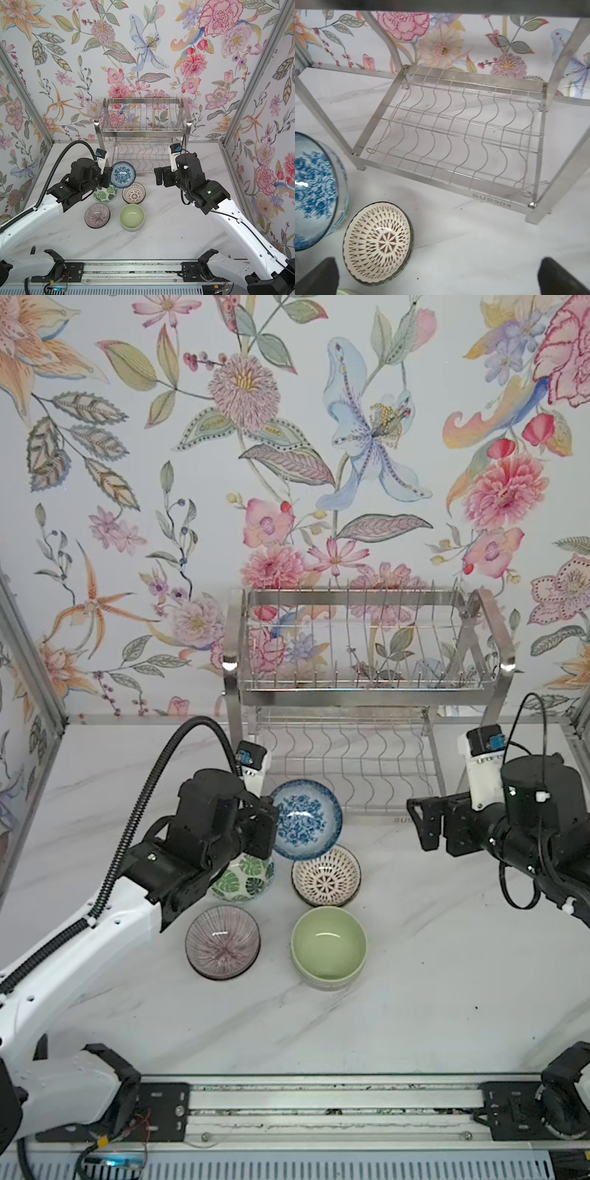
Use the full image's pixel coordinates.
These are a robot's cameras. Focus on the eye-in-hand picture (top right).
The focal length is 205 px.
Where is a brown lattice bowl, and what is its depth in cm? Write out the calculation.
Position in the image: (377, 242)
Opposite edges: (343, 240), (411, 247)
Span in the image = sqrt((411 - 343)**2 + (247 - 240)**2) = 68 px
True span ~ 11.5 cm
Depth = focal length * true span / span in the image = 205 * 11.5 / 68 = 34.7 cm
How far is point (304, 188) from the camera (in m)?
0.263
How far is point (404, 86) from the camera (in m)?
0.604
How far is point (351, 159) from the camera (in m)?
0.450
